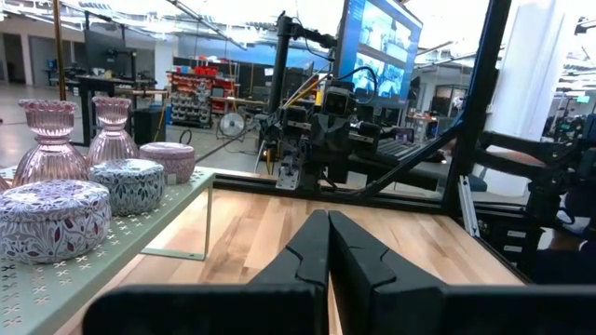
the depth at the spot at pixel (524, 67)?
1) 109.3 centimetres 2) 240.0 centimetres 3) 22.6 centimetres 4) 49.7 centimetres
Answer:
2)
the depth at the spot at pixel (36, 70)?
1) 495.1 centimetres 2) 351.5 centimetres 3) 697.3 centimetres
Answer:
2)
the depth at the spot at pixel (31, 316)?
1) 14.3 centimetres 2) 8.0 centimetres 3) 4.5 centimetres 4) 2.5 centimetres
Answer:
1)
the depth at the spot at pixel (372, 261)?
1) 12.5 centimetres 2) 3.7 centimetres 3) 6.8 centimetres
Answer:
3)
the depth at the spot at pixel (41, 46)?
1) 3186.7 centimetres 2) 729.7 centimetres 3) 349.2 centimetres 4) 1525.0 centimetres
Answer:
3)
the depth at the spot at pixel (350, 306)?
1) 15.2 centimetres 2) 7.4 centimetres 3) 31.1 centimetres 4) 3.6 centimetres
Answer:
2)
